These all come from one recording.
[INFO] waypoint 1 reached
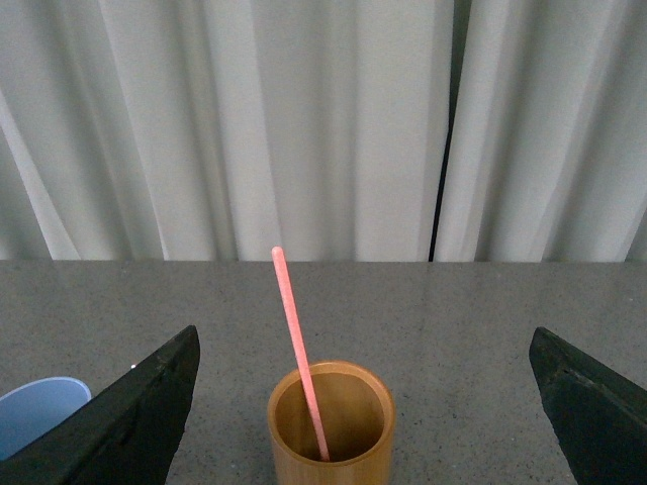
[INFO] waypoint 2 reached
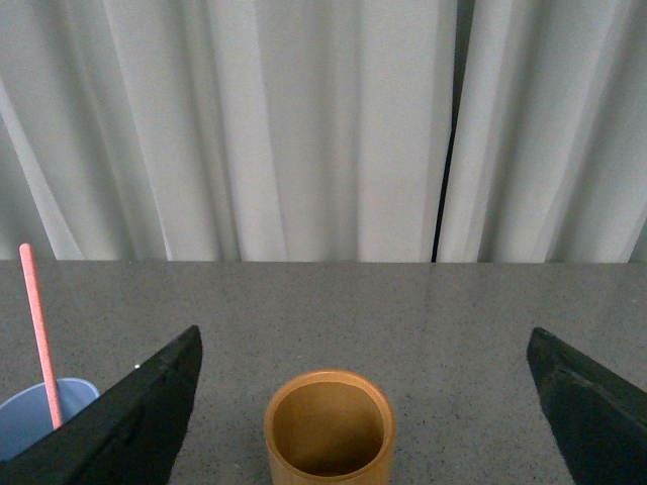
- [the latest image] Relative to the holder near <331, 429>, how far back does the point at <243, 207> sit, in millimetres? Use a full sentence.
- From the camera, the point at <243, 207> is more distant than the holder near <331, 429> by 312 millimetres.
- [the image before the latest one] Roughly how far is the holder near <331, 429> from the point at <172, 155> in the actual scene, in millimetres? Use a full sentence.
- The estimated distance from the point at <172, 155> to the holder near <331, 429> is 436 millimetres.
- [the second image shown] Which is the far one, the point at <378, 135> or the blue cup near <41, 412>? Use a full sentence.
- Of the point at <378, 135> and the blue cup near <41, 412>, the camera is farther from the point at <378, 135>.
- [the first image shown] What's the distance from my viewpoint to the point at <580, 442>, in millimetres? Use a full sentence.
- Seen from the camera, the point at <580, 442> lies at a depth of 82 millimetres.
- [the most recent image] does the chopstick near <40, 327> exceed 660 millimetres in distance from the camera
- nope
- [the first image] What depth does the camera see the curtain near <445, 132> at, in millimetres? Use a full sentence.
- The curtain near <445, 132> appears at a camera distance of 569 millimetres.
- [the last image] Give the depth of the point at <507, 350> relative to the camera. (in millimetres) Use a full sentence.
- The point at <507, 350> has a depth from the camera of 475 millimetres.
